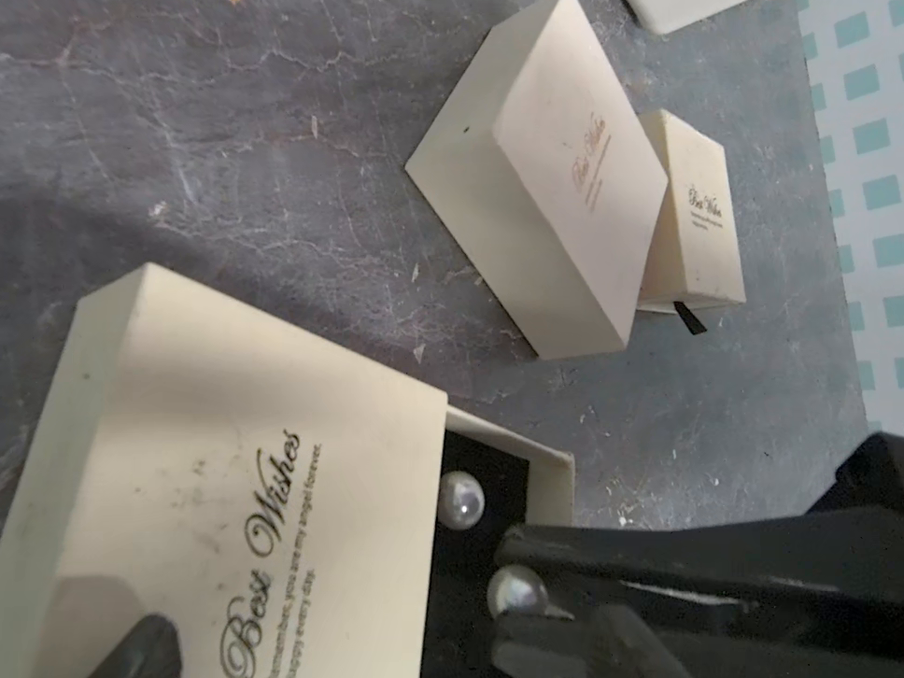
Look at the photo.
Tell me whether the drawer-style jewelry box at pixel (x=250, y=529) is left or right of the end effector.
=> For the drawer-style jewelry box at pixel (x=250, y=529), it's left.
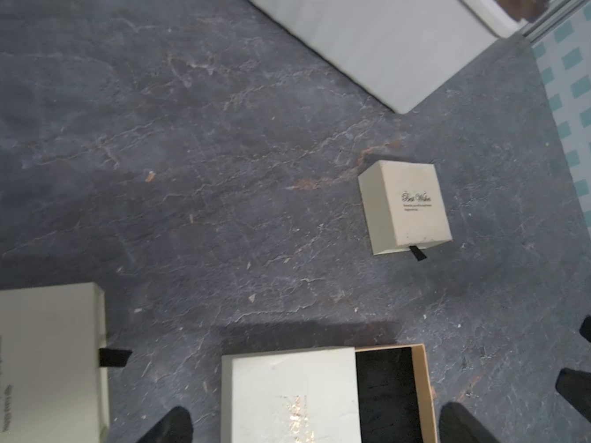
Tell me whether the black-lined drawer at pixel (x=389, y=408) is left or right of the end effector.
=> For the black-lined drawer at pixel (x=389, y=408), it's right.
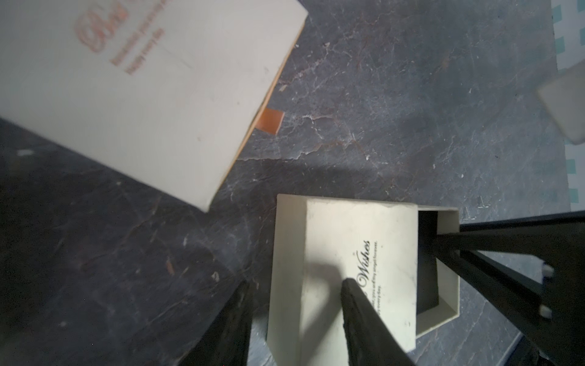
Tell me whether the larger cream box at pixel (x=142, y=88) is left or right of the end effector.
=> For the larger cream box at pixel (x=142, y=88), it's left.
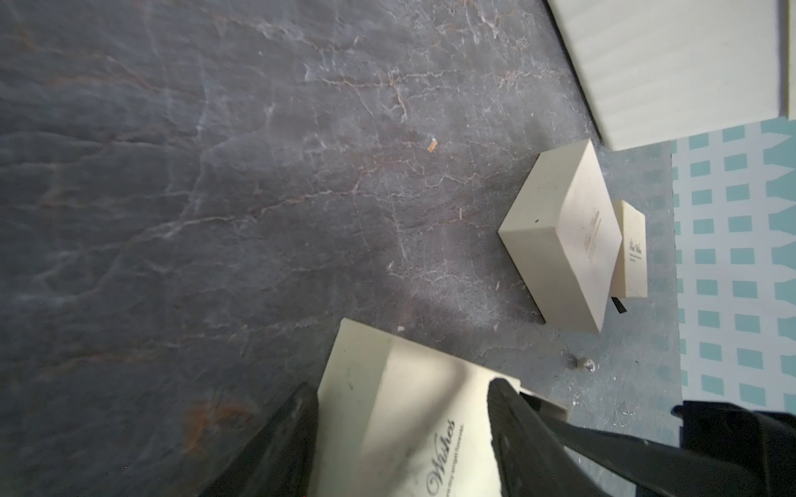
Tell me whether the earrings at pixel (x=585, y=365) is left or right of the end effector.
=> For the earrings at pixel (x=585, y=365), it's right.
